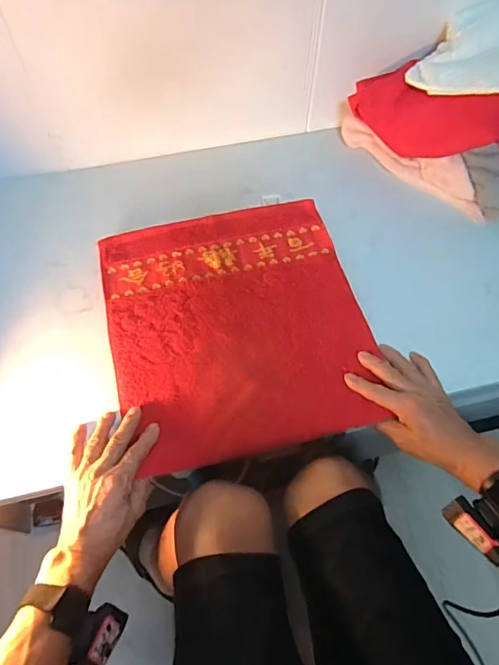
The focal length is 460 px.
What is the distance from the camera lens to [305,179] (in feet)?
2.399

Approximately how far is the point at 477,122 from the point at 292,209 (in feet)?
0.881

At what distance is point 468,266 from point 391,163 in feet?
0.699

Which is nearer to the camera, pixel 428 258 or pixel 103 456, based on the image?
pixel 103 456

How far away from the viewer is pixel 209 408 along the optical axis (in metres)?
0.549

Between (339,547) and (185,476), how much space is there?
0.366 metres

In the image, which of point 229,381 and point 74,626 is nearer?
point 74,626

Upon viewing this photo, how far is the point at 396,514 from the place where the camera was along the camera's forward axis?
3.026ft

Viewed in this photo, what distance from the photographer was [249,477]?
2.561 ft

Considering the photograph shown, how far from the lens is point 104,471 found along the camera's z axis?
0.476 meters

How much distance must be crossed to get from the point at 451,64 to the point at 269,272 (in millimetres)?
371

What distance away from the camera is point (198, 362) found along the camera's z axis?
57.7 cm

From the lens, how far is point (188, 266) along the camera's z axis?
2.124ft

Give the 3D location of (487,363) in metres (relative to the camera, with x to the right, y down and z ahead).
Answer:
(0.307, 0.040, 0.593)

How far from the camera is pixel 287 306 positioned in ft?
2.012

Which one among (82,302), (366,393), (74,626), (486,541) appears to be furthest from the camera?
(82,302)

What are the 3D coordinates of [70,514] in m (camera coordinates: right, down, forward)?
(-0.187, 0.190, 0.479)

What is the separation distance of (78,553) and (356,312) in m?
0.428

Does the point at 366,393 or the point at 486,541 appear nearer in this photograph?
the point at 486,541

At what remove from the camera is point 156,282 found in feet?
2.080

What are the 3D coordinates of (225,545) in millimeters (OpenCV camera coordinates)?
(-25, 219, 471)

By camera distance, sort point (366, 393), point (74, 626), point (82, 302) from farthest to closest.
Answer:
point (82, 302) > point (366, 393) > point (74, 626)

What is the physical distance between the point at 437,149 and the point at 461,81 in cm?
8.5
